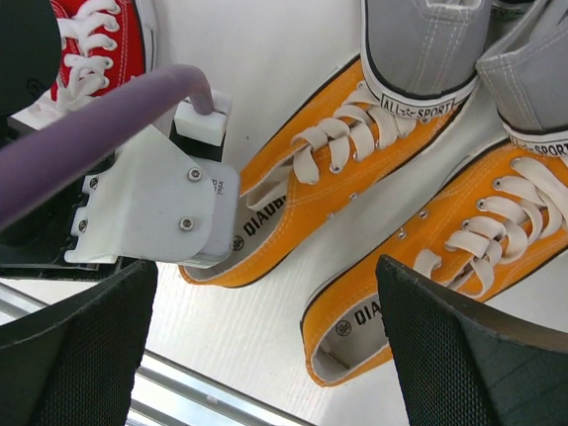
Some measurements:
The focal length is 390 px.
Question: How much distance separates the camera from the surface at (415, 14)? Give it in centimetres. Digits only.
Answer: 18.4

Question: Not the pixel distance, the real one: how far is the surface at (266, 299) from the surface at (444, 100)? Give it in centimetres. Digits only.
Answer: 19.0

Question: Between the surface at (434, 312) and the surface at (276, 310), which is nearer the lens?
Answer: surface at (434, 312)

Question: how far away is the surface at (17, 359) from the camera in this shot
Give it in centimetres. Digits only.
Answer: 6.5

